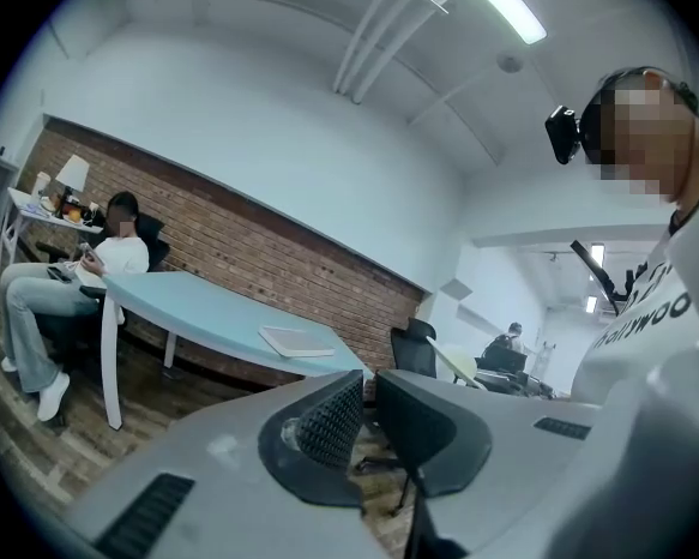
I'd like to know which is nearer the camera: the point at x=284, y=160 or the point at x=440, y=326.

The point at x=284, y=160 is the nearer one.

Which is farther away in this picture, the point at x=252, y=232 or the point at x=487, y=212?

The point at x=487, y=212 is deeper.

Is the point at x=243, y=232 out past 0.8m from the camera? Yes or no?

yes

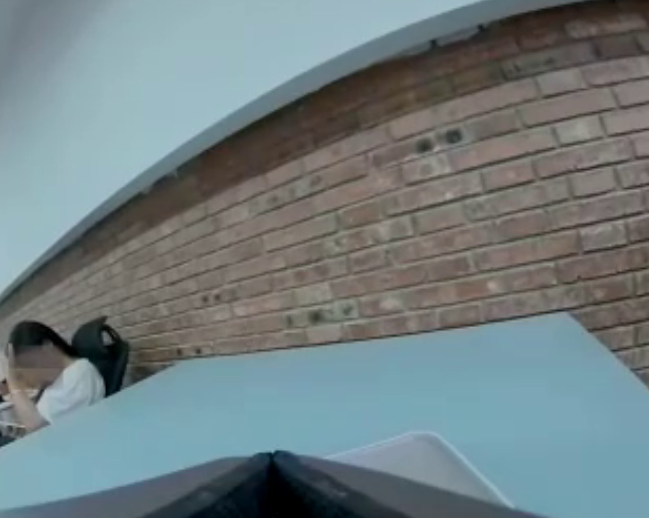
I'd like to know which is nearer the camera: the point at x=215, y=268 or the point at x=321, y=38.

The point at x=321, y=38 is the nearer one.

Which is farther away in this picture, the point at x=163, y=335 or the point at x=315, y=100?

The point at x=163, y=335 is deeper.

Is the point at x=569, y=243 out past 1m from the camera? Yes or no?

no

